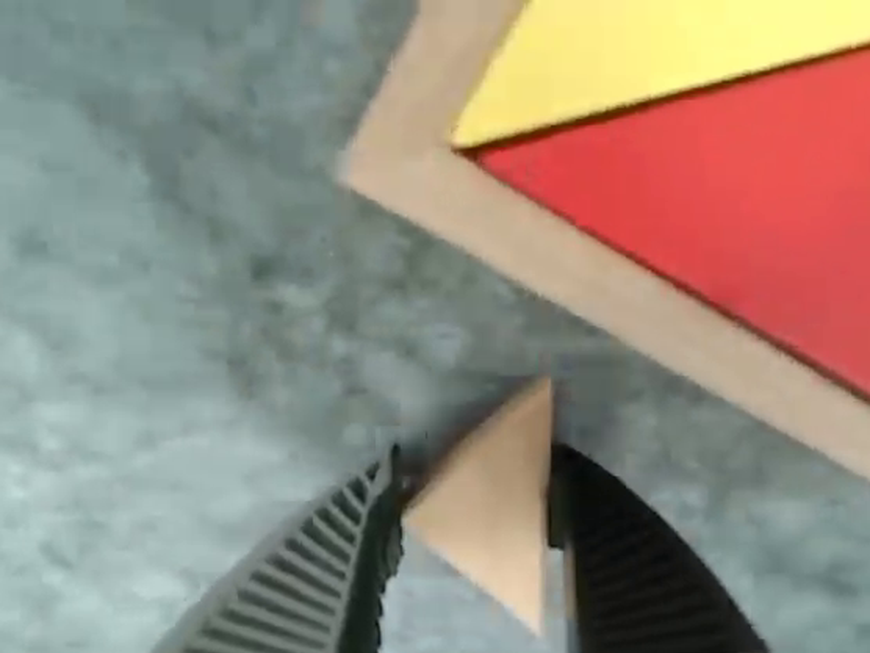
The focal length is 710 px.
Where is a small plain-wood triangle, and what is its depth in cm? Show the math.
Position in the image: (493, 509)
Opposite edges: (411, 498), (546, 506)
Size in pixels = sqrt((546 - 411)^2 + (506 - 498)^2) = 135 px
Physical size: about 2.1 cm
Depth = focal length * physical size / size in pixels = 710 * 2.1 / 135 = 11.0 cm
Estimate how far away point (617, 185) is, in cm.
8.7
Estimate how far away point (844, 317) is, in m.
0.098
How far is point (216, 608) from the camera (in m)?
0.087
